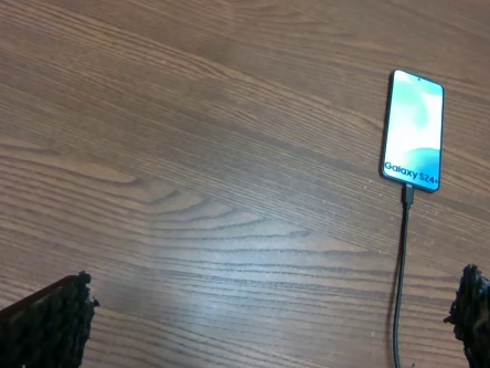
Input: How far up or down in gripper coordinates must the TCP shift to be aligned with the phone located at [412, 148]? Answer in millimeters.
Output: It's 96 mm down.
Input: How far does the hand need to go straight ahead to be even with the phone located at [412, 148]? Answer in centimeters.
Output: I'd say 33.2 cm.
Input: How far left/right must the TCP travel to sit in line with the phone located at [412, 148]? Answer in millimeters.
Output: Probably 181 mm right.
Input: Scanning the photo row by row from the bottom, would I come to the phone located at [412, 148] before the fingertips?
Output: No.
